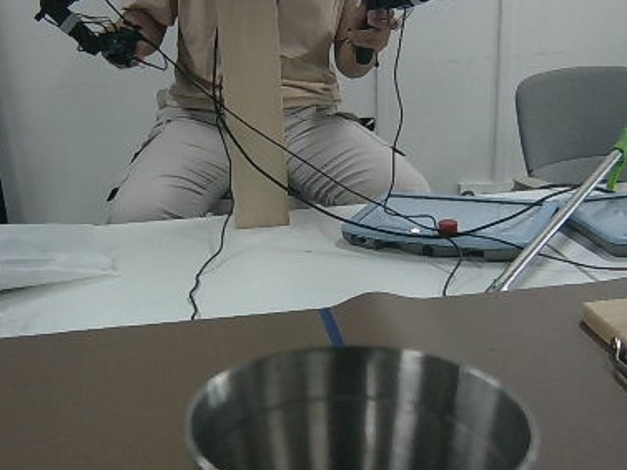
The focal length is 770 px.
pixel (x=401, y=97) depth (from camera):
2658 mm
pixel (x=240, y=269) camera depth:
1128 mm
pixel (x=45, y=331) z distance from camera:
947 mm
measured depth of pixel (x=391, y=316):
695 mm
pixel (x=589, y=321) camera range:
657 mm
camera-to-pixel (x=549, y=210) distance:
1229 mm
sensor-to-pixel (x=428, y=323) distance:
683 mm
